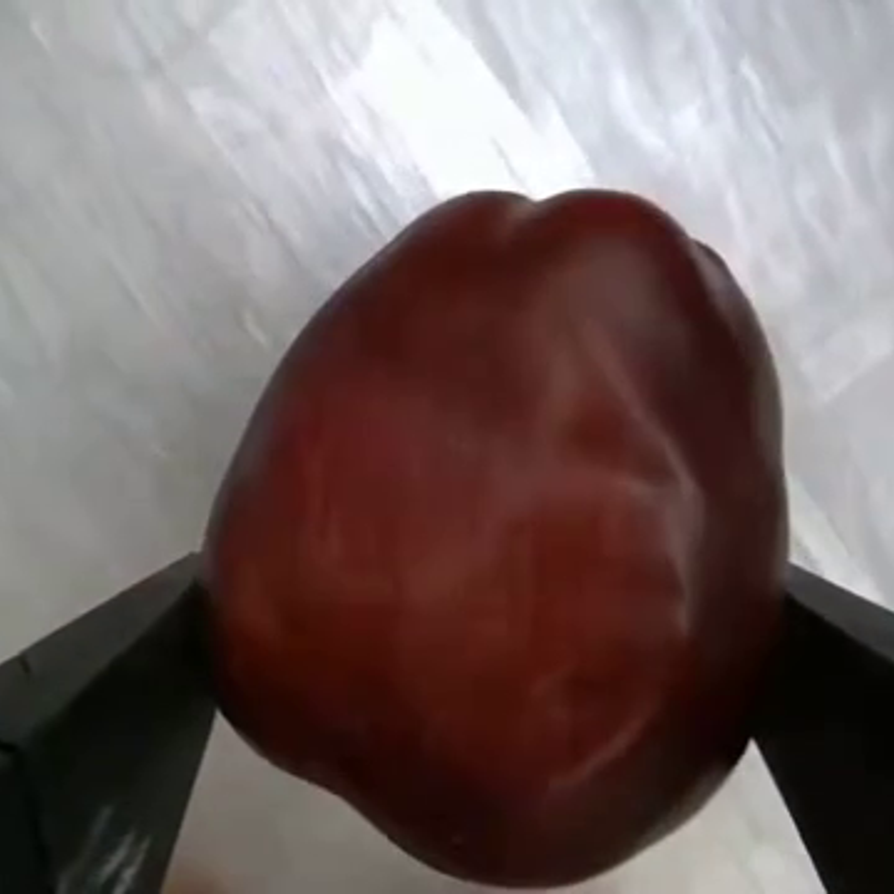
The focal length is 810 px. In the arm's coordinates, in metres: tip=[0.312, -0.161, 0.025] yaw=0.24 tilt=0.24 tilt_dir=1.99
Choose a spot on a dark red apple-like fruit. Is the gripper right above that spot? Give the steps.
Dark red apple-like fruit: pixel (500, 520)
Spot straight below the gripper: (471, 590)
Offset right in the picture ≈ 0.001 m
Offset up in the picture ≈ 0.016 m
Picture right, in the arm's axes = (cos(yaw), sin(yaw)) = (cos(0.24), sin(0.24)) = (0.971, 0.238)
Picture up, in the arm's axes = (-sin(yaw), cos(yaw)) = (-0.238, 0.971)
Move = offset right × picture right + offset up × picture up = 0.001 × (0.971, 0.238) + 0.016 × (-0.238, 0.971) = (-0.003, 0.016) m
Target = tip + move = (0.312, -0.161) + (-0.003, 0.016) = (0.309, -0.145) m
Distance to move = √((-0.003)² + 0.016²) = 0.016 m
Lined up (within 0.02 m)? 0.016 < 0.02, so yes
